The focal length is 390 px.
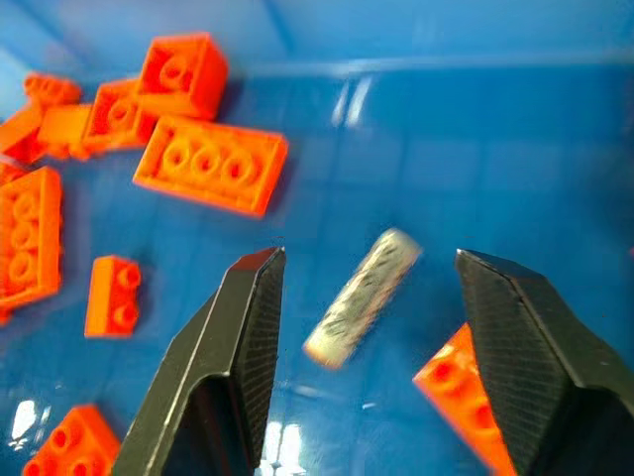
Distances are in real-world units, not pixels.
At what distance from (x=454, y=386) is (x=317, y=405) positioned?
0.050 m

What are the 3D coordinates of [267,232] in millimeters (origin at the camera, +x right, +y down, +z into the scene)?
(-18, -2, 159)

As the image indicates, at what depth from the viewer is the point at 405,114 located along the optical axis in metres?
0.155

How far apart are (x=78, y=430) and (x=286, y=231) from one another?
0.371 ft

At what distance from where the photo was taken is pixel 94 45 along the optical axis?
7.99 inches

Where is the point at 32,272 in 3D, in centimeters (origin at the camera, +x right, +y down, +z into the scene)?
(-13.5, 1.7, 18.6)

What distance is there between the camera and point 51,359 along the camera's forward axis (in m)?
0.181

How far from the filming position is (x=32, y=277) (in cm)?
18.6

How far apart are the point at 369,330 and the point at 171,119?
12.7cm

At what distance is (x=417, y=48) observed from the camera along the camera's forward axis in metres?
0.153

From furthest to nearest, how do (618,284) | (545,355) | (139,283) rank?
(139,283) → (618,284) → (545,355)

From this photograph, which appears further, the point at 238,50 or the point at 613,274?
the point at 238,50

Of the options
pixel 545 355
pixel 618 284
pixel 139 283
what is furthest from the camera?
pixel 139 283

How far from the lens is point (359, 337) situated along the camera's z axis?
13.2 cm

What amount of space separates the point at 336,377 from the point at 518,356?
0.078 meters

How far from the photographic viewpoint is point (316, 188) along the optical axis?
6.22 inches

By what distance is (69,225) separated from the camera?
0.645ft

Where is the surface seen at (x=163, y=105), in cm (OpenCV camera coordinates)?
(-6.8, -6.1, 17.8)

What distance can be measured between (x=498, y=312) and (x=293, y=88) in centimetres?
13.4

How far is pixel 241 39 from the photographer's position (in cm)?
17.4

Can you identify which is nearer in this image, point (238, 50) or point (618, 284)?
point (618, 284)

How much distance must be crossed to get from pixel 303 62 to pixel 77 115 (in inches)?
4.85

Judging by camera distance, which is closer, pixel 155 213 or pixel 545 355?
pixel 545 355
